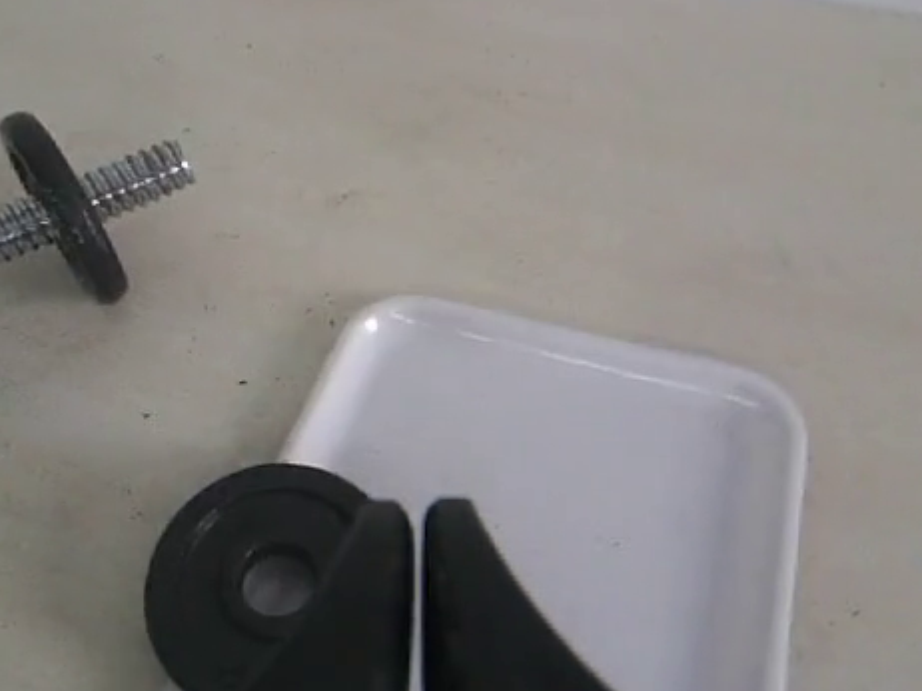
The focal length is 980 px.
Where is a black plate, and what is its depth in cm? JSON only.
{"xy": [204, 598], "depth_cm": 34.4}
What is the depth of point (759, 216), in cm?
49.1
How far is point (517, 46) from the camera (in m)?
0.598
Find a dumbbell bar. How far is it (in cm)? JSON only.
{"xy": [146, 178], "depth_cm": 42.9}
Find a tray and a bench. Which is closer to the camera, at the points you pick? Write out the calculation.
Tray: pixel (593, 486), depth ≈ 39.4 cm
Bench: pixel (691, 126), depth ≈ 54.1 cm
Depths: 39.4 < 54.1
Closer to the camera: tray
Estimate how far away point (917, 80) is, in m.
0.559
